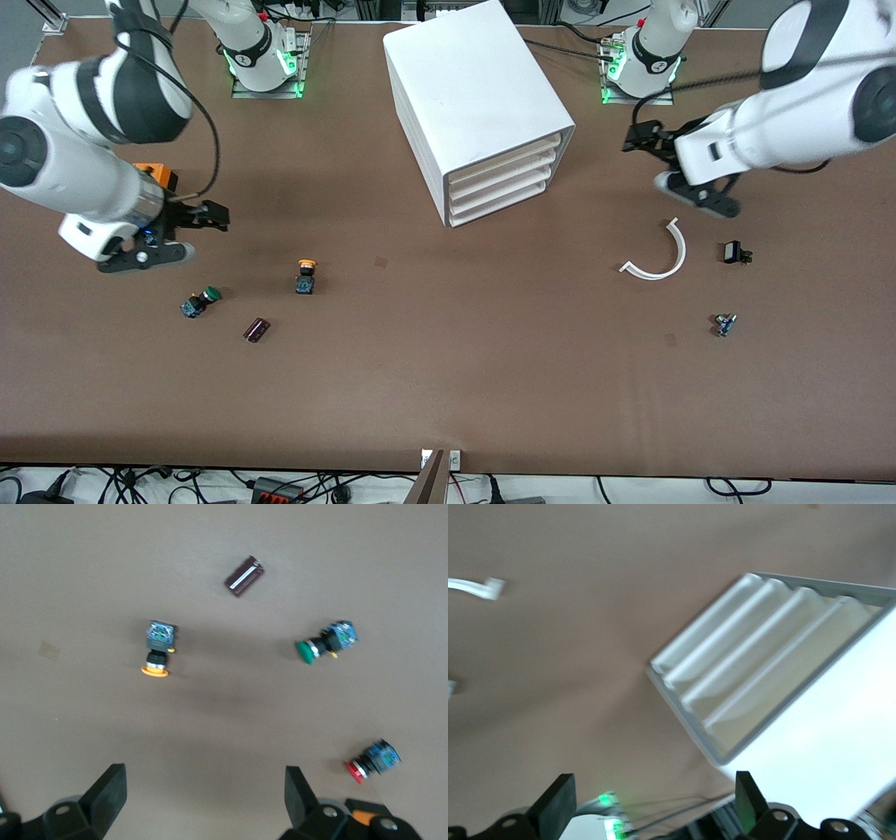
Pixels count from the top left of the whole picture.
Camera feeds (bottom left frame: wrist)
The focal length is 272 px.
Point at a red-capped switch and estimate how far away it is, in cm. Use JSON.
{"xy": [371, 762], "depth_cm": 44.3}
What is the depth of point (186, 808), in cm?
49.5
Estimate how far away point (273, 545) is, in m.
0.375
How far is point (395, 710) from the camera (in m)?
0.440
